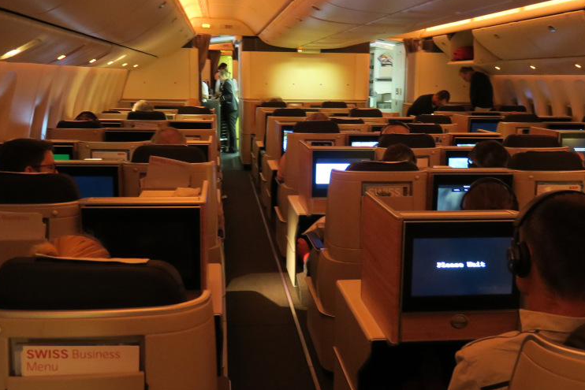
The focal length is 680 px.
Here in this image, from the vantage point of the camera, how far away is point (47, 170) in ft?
16.4

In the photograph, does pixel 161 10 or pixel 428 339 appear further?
pixel 161 10

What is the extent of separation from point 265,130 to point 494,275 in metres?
10.7

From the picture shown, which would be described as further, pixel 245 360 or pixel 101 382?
pixel 245 360

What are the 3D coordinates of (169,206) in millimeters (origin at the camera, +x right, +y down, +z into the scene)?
(-648, 63, 3583)

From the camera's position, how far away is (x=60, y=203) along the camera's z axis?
367cm

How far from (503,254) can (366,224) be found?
854 millimetres

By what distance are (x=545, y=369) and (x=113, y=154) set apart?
6.04 m

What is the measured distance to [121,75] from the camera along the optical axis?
2100cm

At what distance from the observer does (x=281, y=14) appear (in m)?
14.0

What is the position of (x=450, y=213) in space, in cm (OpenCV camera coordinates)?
(80, 9, 342)

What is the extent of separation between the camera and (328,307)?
5081 mm

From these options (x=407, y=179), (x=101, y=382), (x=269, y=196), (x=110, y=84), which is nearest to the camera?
(x=101, y=382)

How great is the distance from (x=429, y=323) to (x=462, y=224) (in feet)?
1.80

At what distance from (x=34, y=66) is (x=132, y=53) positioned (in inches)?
241

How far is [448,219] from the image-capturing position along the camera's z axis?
3376 mm

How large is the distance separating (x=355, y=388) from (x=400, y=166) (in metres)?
1.85

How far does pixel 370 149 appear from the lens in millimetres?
6759

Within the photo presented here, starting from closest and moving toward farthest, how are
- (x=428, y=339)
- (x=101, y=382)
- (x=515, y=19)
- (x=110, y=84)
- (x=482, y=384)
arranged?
(x=101, y=382) < (x=482, y=384) < (x=428, y=339) < (x=515, y=19) < (x=110, y=84)

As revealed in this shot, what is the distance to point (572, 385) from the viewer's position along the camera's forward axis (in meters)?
1.62

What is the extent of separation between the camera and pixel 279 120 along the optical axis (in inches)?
441

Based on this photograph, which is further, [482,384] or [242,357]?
[242,357]

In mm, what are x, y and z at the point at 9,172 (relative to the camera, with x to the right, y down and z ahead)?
(-1769, -142, 4290)
